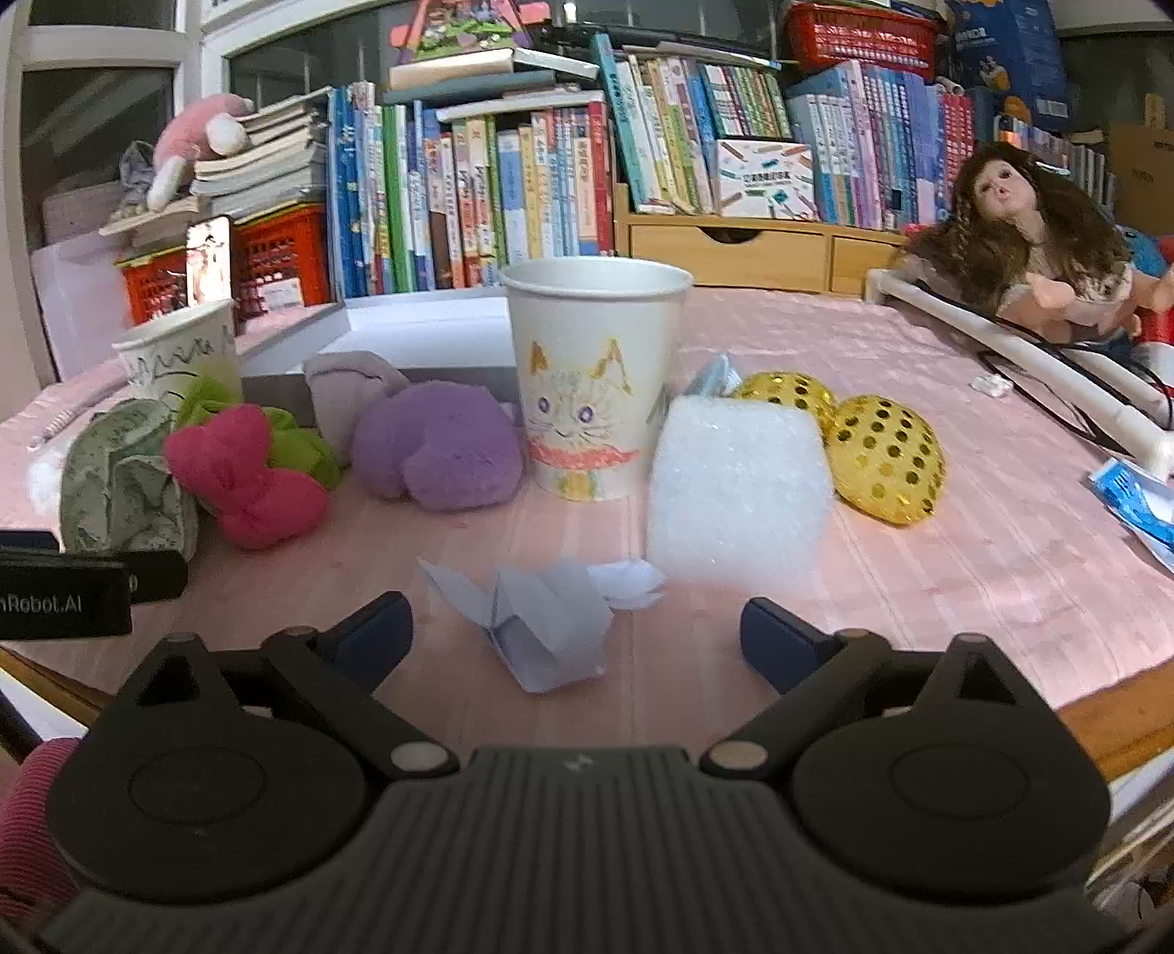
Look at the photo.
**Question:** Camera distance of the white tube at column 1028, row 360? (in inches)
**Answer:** 11.3 in.

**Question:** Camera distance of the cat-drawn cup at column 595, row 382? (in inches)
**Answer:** 7.6 in.

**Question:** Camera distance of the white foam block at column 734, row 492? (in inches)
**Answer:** 6.1 in.

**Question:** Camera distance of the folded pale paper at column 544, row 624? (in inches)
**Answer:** 4.7 in.

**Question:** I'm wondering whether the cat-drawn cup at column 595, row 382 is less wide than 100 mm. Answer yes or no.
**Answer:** yes

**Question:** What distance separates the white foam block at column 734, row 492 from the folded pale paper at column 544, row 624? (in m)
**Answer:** 0.069 m or so.

